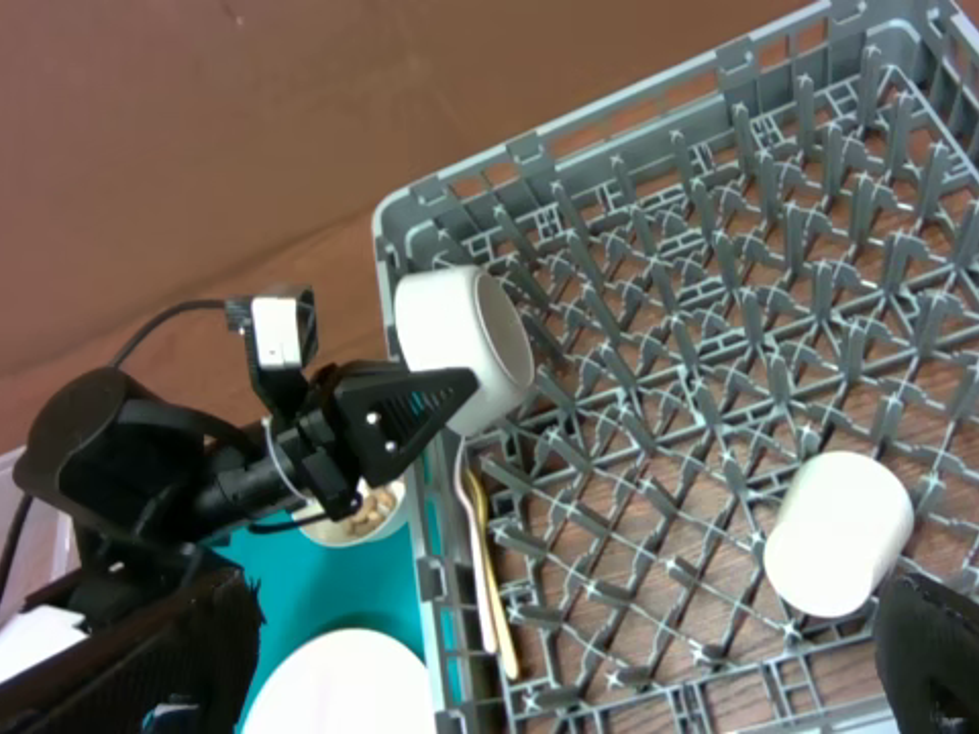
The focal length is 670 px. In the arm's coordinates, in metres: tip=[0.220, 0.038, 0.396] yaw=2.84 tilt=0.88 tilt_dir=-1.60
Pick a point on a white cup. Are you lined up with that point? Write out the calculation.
White cup: at (845, 520)
Where the gripper would land if lowered vertically: (749, 640)
Error right in the picture ≈ 0.063 m
Error up in the picture ≈ 0.058 m
Picture right, in the arm's axes = (cos(yaw), sin(yaw)) = (cos(2.84), sin(2.84)) = (-0.955, 0.297)
Picture up, in the arm's axes = (-sin(yaw), cos(yaw)) = (-0.297, -0.955)
Move = error right × picture right + error up × picture up = 0.063 × (-0.955, 0.297) + 0.058 × (-0.297, -0.955) = (-0.077, -0.037) m
Goal = tip + move = (0.220, 0.038) + (-0.077, -0.037) = (0.143, 0.001) m
Length of the move = √((-0.077)² + (-0.037)²) = 0.085 m
Lined up (within 0.02 m)? 0.085 ≥ 0.02, so no
